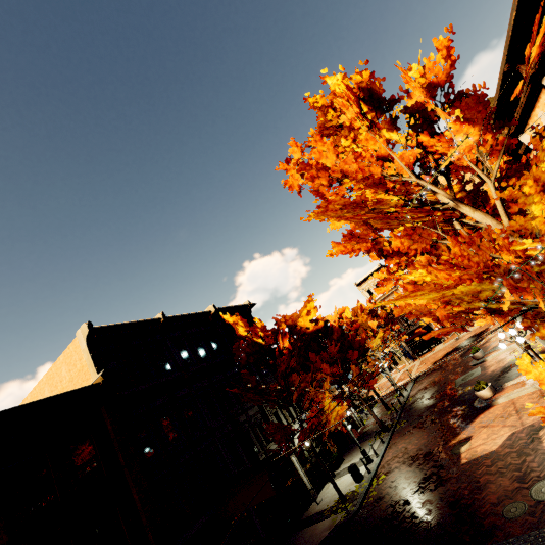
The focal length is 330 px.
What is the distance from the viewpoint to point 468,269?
180 inches

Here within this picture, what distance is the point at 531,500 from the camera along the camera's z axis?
1047 cm

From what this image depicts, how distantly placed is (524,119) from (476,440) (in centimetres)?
1370

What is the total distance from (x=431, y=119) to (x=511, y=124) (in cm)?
130

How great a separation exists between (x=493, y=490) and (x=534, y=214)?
11383 mm

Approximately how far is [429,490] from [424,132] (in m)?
14.9

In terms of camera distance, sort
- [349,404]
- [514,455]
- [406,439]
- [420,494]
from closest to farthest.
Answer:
[514,455] < [420,494] < [406,439] < [349,404]

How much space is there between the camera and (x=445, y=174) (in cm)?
671

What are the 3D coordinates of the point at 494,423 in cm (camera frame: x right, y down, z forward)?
(1043, 705, 1649)

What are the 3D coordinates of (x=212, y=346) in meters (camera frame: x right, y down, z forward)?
(-4.45, 5.37, 24.08)

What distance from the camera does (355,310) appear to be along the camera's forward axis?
37.6m

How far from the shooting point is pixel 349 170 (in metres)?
6.75

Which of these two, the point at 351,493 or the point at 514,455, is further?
the point at 351,493

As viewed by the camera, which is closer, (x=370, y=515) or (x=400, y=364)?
(x=370, y=515)

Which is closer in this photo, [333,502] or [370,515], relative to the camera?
[370,515]

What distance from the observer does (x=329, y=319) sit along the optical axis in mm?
27066

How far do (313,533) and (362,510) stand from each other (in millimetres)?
2870

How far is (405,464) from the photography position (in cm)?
1837

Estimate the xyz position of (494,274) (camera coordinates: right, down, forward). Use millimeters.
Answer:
(3100, 4, 4792)

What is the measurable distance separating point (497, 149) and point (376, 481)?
1898 cm

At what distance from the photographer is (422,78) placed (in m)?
5.65

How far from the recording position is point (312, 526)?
18078mm

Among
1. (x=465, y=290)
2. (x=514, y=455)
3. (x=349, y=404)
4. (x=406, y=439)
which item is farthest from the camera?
(x=349, y=404)
